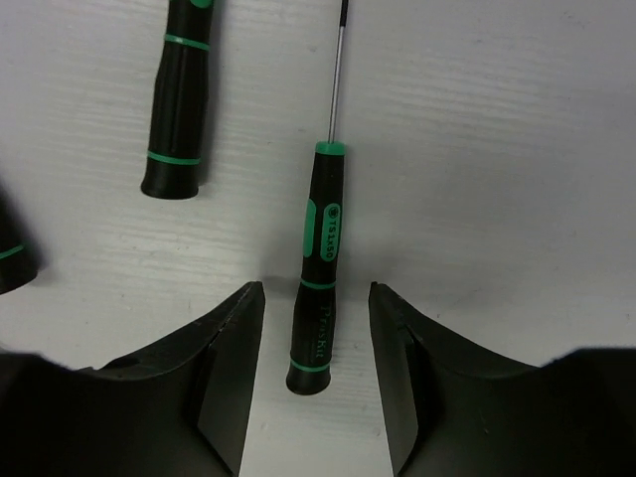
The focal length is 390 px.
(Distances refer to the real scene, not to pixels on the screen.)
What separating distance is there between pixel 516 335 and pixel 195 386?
0.14 m

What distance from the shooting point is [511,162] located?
0.440 ft

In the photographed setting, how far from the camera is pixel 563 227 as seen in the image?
0.14 meters

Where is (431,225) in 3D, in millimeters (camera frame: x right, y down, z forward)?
(43, -4, 144)

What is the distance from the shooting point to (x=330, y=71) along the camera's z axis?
125mm

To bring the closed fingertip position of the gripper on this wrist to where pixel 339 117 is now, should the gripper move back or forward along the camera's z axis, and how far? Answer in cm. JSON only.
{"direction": "back", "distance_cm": 1.8}

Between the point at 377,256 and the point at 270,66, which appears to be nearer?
the point at 270,66

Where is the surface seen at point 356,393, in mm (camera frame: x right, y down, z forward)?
(19, 70, 174)

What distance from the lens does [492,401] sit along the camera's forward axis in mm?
46

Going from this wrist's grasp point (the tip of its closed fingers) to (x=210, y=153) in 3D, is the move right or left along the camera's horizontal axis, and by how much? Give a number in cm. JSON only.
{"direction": "left", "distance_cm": 3.6}

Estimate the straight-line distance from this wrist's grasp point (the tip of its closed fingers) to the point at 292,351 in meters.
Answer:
0.03

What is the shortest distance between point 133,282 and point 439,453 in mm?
132

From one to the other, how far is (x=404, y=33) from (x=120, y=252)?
0.13 meters

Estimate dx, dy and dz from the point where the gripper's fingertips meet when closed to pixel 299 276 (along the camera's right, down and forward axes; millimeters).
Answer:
(-6, -5, 4)

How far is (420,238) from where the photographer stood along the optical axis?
0.15 meters

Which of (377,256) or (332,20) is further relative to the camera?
(377,256)

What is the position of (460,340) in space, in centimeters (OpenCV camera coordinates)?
(3.3, 2.3, 8.8)

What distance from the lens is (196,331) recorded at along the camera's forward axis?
0.10 meters

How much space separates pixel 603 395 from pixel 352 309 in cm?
12.8

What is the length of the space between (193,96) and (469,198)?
0.10 metres

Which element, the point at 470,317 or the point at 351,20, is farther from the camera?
the point at 470,317

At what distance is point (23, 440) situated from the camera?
0.04 m

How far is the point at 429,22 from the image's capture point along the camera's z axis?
0.12 metres

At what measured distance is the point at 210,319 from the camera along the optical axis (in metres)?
0.10

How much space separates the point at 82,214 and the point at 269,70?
0.289ft
